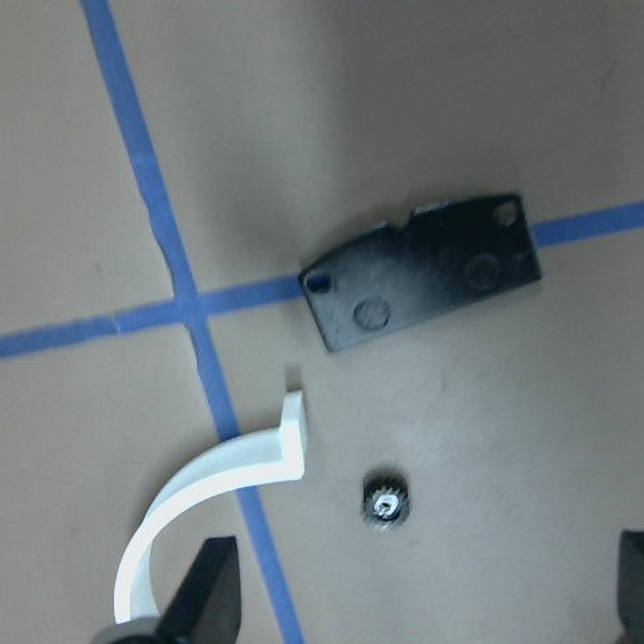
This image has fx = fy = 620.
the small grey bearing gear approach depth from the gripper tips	110 millimeters
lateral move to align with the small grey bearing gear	9 millimeters to the left
